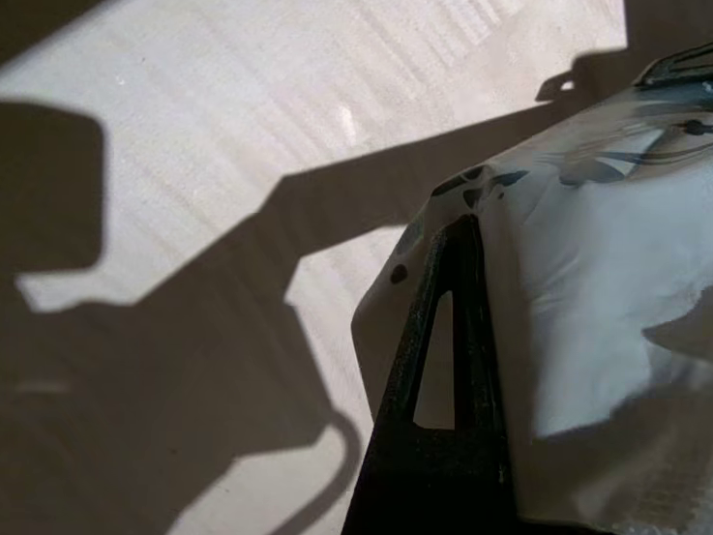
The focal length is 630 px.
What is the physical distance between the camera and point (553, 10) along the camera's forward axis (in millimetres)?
259

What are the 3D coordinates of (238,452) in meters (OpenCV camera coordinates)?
(-0.040, 0.064, 0.225)

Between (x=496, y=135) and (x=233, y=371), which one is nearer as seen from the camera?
(x=233, y=371)

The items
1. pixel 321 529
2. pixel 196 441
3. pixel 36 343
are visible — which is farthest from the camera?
pixel 321 529

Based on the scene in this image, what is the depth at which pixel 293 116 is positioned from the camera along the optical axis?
0.220 meters

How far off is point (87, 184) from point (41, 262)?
26mm

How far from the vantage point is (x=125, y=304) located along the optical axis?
20.5 centimetres

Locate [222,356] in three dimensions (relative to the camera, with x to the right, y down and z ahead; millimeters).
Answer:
(-44, 30, 220)

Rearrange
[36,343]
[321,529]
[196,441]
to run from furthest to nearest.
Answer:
[321,529]
[196,441]
[36,343]

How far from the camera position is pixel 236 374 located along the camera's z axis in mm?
222

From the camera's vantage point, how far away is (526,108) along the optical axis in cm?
25.9

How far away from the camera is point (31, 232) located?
19.3 cm

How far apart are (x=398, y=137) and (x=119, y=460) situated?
0.145 m

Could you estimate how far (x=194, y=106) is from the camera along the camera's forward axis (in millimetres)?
207

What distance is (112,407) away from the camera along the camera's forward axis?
0.207m

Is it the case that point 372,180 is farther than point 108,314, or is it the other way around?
point 372,180

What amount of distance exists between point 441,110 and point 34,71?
13.6cm

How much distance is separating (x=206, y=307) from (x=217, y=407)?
1.38 inches

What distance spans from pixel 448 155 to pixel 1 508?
188 mm

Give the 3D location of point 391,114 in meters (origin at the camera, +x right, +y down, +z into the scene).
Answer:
(0.014, -0.057, 0.235)

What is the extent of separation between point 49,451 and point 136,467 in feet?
0.085

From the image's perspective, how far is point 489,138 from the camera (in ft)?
0.829

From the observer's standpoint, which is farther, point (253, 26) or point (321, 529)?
point (321, 529)
